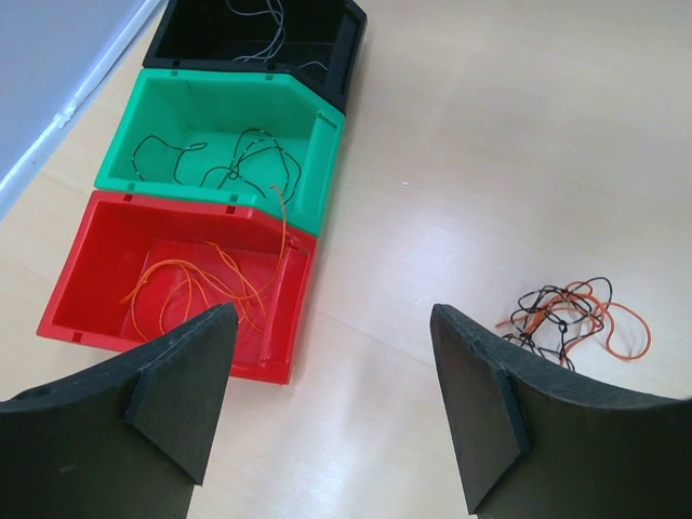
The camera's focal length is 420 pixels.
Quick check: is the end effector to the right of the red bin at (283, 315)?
Yes
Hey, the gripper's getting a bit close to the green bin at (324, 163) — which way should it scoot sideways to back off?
right
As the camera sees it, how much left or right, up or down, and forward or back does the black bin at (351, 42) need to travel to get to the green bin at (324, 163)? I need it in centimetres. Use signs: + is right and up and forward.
-2.3, -12.3, -3.4
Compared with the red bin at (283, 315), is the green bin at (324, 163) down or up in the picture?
up
